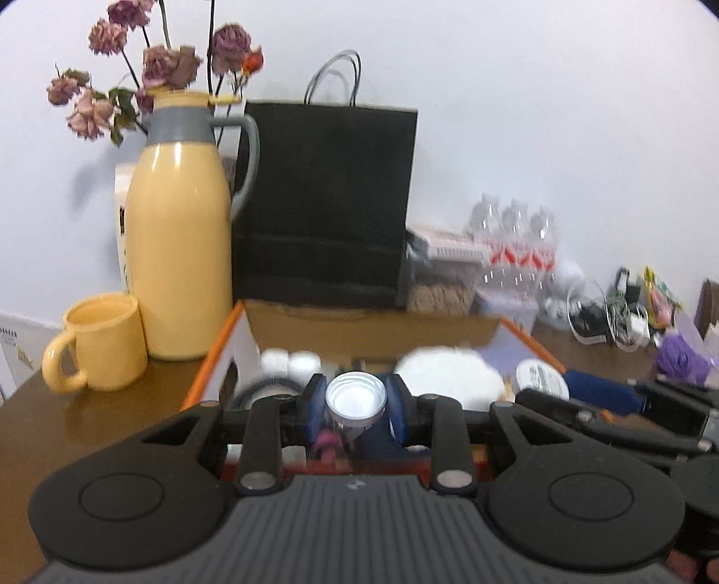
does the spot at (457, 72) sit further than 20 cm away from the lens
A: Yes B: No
A: Yes
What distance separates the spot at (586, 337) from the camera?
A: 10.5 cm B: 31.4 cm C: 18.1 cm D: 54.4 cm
D: 54.4 cm
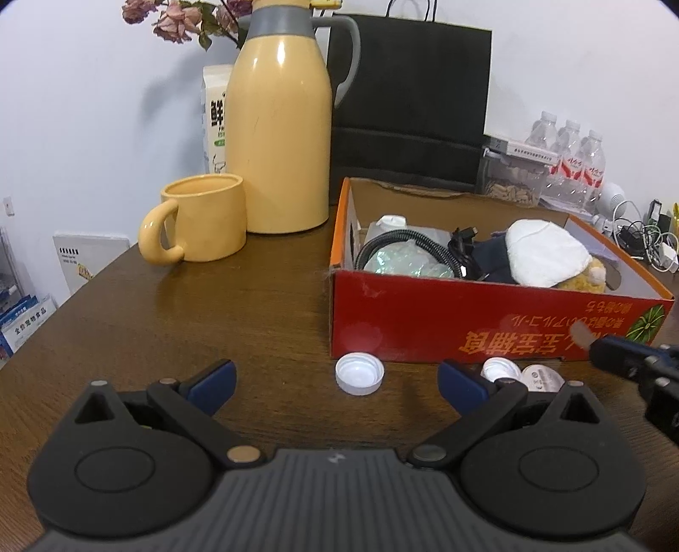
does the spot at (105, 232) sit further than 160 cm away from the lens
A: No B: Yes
A: No
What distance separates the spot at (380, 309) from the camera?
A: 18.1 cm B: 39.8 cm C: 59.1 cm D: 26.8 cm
A: 18.1 cm
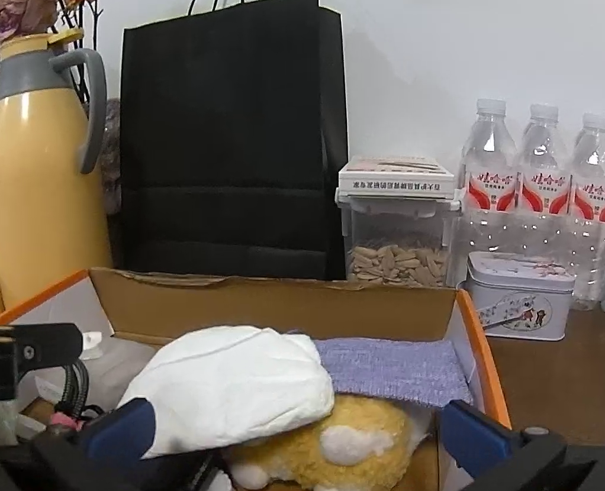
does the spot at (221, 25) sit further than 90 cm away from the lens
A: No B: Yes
A: No
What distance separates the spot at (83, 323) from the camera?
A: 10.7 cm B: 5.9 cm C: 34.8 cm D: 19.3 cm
C: 34.8 cm
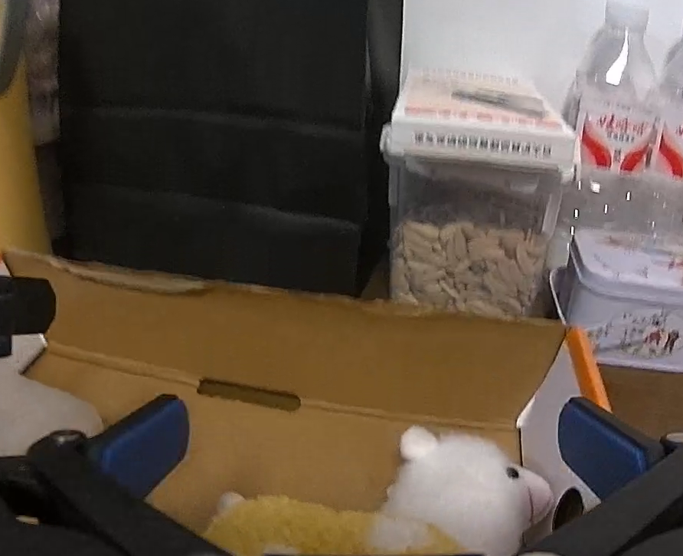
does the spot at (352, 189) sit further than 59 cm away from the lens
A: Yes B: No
B: No
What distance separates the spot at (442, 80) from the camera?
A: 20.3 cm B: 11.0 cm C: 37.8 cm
C: 37.8 cm
